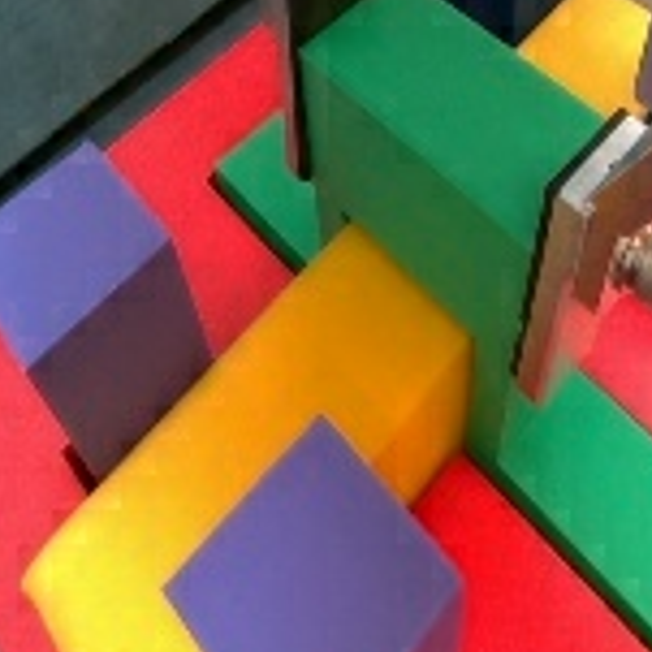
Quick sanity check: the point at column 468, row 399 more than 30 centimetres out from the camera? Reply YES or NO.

NO.

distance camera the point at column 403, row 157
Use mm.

About 133 millimetres.

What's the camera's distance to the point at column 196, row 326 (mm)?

About 141 millimetres.

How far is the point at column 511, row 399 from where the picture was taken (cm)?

About 14.6 centimetres.

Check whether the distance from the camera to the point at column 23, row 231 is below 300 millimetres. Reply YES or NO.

YES.

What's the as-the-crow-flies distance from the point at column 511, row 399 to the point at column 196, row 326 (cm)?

About 6.8 centimetres.

